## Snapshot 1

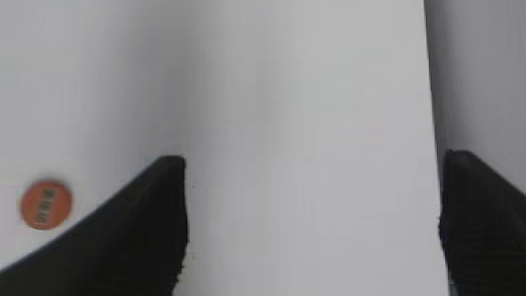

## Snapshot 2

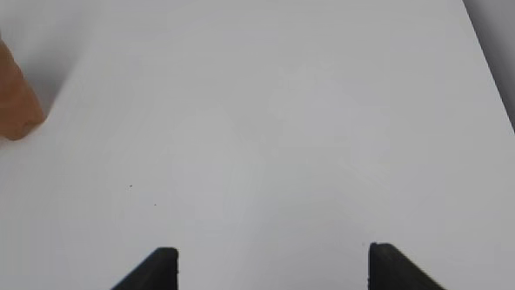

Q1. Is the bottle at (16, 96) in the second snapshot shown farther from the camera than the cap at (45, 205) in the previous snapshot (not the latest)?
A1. yes

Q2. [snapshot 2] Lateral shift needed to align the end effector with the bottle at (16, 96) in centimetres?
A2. left: 23.1

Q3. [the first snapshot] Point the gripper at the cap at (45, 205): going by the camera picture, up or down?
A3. down

